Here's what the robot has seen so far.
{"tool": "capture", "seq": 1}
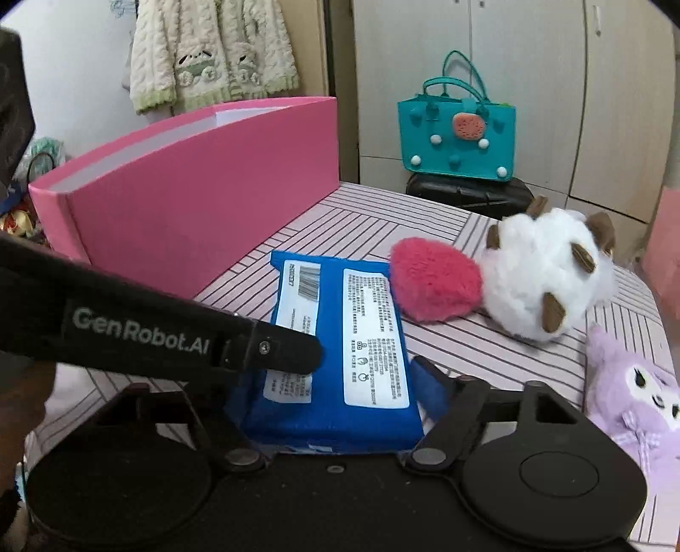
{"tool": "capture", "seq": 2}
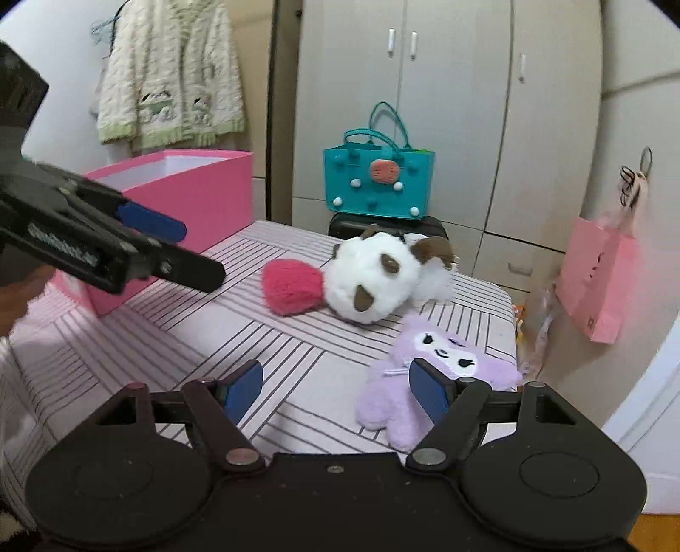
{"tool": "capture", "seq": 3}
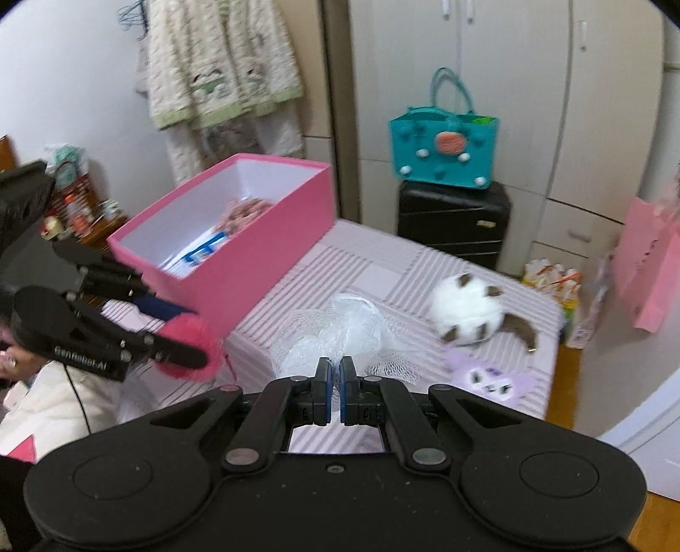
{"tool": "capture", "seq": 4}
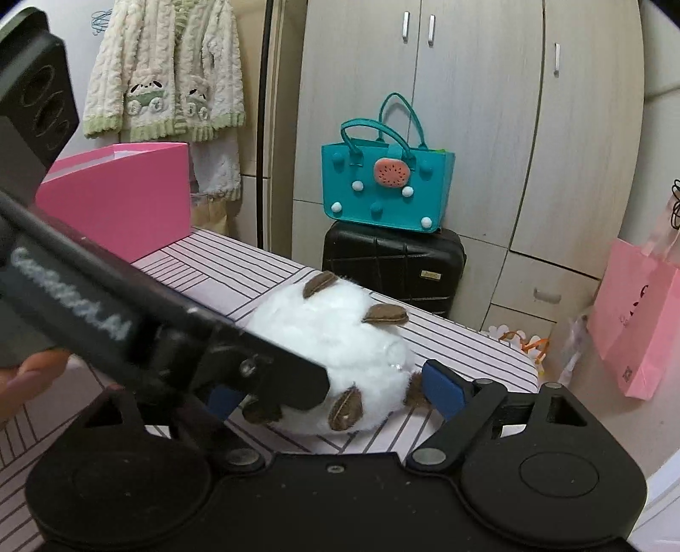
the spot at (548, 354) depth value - 82.8 centimetres
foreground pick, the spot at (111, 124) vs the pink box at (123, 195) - the pink box at (123, 195)
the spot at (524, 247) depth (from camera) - 81.4 centimetres
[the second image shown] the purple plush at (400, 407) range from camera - 17.9 centimetres
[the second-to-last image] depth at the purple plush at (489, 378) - 26.8 centimetres
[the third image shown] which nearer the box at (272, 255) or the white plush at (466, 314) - the white plush
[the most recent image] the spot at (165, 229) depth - 29.9 centimetres
